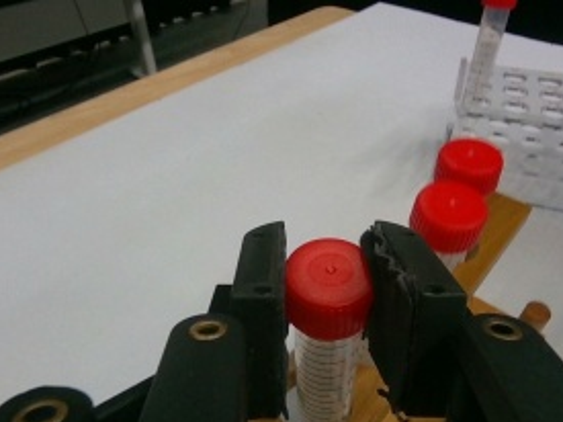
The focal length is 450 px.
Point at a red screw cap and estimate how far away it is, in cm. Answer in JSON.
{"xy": [469, 156], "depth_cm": 14.5}
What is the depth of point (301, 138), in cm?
40.2
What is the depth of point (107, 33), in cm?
210.2
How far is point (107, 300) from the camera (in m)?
0.274
